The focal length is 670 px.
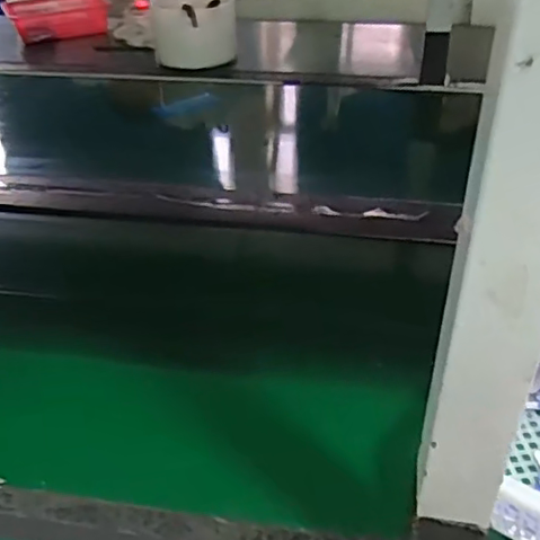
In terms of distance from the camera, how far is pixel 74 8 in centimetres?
151.8

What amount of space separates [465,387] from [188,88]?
1.13 m

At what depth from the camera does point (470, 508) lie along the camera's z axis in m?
0.36

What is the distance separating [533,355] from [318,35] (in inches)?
58.12

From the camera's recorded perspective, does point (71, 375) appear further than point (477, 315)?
Yes

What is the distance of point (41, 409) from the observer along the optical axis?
0.72 metres

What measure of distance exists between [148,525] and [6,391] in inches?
11.94

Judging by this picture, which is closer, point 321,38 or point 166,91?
point 166,91

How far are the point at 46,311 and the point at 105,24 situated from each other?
3.220 feet

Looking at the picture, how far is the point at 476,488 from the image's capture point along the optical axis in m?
0.35

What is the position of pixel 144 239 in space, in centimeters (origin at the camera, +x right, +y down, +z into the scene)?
(-15.8, -3.8, 84.2)

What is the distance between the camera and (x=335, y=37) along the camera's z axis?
5.476 feet

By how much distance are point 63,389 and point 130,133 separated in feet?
6.55

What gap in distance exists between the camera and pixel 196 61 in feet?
4.14

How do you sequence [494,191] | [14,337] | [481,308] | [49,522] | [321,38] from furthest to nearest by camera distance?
[321,38] > [14,337] > [49,522] > [481,308] > [494,191]

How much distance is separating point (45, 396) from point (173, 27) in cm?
79.0

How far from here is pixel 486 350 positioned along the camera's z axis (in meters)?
0.30

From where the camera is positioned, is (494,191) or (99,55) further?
(99,55)

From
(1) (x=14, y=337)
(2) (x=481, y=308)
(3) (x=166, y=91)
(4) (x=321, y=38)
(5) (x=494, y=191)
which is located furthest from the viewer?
(4) (x=321, y=38)

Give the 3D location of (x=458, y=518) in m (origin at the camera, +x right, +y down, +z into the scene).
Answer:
(0.105, 0.138, 0.371)

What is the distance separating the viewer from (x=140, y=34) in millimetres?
1401

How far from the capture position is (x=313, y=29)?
5.348ft

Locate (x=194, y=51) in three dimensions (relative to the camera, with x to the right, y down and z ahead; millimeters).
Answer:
(-141, -409, 1250)
